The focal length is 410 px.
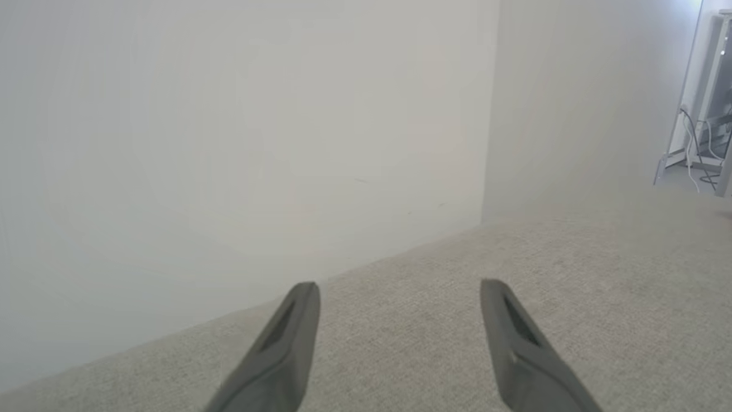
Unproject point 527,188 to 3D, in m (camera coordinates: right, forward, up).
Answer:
(0.311, 0.760, 0.036)

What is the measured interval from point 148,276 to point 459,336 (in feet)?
1.042

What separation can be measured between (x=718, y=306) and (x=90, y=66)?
1.588ft

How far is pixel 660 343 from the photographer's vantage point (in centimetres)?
20.2

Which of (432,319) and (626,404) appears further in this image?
(432,319)

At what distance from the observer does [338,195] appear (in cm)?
51.1

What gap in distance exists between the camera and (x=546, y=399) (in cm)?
6.7

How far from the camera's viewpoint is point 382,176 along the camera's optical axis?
54.6cm

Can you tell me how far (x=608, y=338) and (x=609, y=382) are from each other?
1.40 inches

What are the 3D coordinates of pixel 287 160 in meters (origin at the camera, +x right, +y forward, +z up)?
(-0.085, 0.461, 0.051)

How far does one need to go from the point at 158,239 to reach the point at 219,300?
9.3 cm

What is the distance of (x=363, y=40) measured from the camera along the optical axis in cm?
47.8

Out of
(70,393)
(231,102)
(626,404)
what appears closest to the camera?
(626,404)

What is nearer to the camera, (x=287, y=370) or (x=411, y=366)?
(x=287, y=370)

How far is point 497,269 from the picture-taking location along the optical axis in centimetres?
29.8

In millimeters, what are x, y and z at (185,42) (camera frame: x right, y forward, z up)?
(-157, 376, 143)

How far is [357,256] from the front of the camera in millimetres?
549

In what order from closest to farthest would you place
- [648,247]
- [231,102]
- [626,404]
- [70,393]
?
[626,404] < [70,393] < [648,247] < [231,102]

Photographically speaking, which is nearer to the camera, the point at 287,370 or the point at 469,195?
the point at 287,370

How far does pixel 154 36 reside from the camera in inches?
14.23

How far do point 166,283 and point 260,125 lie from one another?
0.184 m

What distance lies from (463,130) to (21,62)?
498 millimetres

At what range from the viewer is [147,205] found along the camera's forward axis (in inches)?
15.44
